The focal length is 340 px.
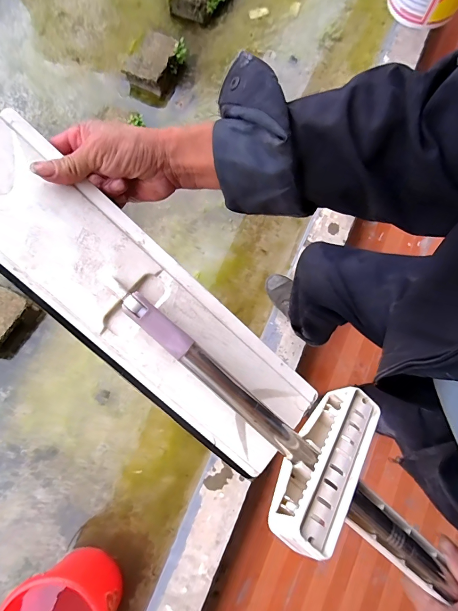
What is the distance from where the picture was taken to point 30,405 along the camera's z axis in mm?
1273

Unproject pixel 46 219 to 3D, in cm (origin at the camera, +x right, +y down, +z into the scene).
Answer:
(-16.6, -7.8, 30.9)

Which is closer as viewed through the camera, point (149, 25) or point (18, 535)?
point (18, 535)

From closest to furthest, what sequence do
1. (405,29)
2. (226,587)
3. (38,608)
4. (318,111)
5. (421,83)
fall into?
(421,83) < (318,111) < (38,608) < (226,587) < (405,29)

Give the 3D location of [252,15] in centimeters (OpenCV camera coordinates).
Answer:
(11.4, -139.3, 163.0)

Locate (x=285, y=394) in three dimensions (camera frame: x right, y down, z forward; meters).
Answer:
(0.061, 0.096, 0.365)

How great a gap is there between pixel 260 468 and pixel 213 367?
0.13m

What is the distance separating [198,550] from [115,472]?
16.13 inches

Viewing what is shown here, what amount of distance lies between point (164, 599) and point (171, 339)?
1.02m

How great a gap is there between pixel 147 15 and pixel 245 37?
46.4cm

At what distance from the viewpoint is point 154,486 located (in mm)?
1230

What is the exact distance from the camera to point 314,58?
1613mm

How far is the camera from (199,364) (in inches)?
12.38

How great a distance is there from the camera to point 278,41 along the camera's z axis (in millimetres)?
1631

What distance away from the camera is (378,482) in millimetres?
1152

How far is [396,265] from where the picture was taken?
56.5 centimetres

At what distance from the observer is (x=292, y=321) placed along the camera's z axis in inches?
40.17

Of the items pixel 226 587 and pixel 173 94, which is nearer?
pixel 226 587

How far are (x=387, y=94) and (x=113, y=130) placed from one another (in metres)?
0.23

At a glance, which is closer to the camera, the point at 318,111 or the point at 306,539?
the point at 306,539

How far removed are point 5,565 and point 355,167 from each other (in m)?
1.56

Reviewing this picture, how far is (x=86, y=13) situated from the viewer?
1.59 m

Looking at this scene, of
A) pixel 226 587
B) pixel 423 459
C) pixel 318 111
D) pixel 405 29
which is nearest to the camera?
pixel 318 111
